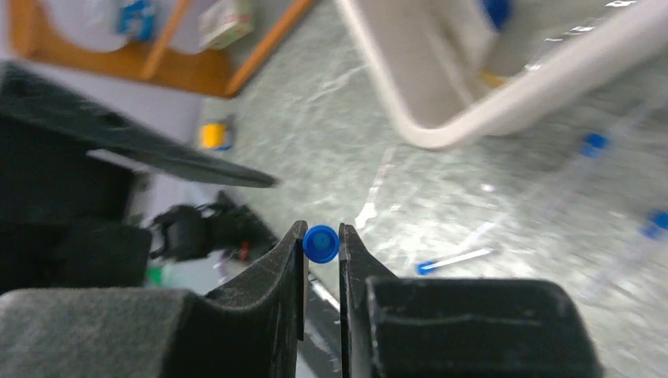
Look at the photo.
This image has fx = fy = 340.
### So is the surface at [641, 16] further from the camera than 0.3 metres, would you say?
No

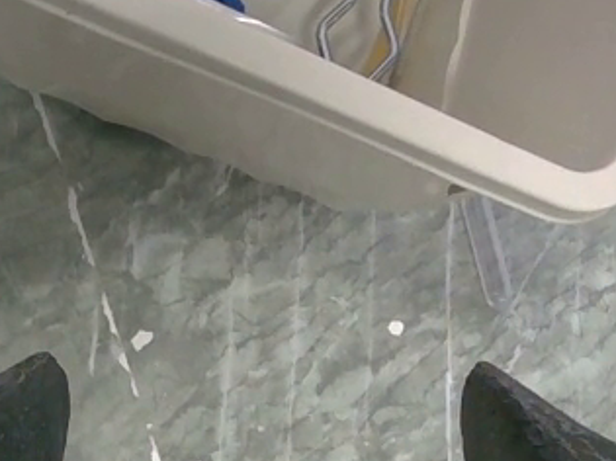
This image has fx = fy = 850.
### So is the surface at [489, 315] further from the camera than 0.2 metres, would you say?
Yes

